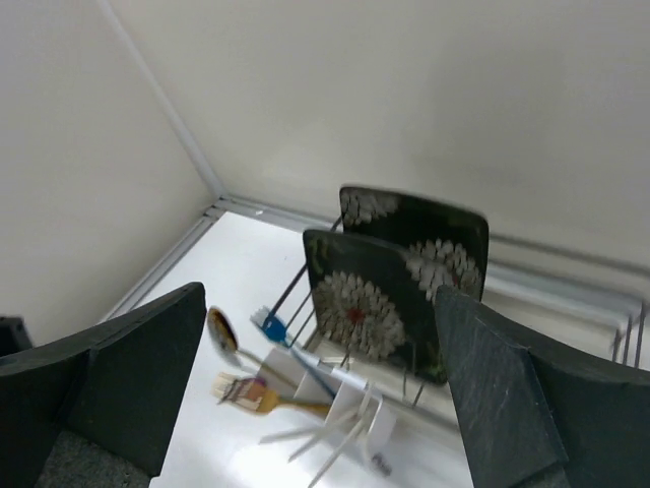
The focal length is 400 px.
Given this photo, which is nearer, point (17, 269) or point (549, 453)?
point (549, 453)

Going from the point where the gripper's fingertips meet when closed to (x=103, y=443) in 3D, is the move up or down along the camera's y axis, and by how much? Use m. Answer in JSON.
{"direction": "down", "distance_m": 0.025}

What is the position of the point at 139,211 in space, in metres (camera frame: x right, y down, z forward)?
(-0.408, -0.061, 0.833)

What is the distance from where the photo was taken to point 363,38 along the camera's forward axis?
1.556ft

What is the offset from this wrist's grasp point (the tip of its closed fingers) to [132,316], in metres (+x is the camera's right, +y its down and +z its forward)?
(-0.048, 0.001, -0.044)

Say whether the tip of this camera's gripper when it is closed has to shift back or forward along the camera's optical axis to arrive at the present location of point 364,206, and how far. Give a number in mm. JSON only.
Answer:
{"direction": "forward", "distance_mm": 369}

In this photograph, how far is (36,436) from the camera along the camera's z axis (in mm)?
66

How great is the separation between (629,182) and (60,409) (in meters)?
0.526

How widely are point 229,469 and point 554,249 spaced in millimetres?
532

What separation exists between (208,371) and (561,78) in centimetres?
61.7

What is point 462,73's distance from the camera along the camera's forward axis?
1.450 ft

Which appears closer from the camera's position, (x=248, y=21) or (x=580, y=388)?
(x=580, y=388)

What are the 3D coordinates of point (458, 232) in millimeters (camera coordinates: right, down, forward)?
(143, -10, 458)

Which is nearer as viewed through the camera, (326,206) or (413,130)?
(413,130)

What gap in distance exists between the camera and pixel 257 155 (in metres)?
0.786

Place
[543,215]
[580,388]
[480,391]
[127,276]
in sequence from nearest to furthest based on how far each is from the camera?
[580,388], [480,391], [543,215], [127,276]

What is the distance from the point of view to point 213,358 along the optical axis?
0.653 meters

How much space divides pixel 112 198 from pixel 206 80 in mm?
301

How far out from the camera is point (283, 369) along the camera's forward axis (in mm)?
468

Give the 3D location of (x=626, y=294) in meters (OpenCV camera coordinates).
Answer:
(0.383, 0.070, 0.516)

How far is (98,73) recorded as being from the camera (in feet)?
2.317

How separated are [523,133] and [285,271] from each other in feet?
1.509

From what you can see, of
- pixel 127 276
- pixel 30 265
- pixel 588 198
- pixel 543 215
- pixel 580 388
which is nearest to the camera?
pixel 580 388

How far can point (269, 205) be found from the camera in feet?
2.950

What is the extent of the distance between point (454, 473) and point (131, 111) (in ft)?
2.667

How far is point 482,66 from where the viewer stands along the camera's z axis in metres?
0.424

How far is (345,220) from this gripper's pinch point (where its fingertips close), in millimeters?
390
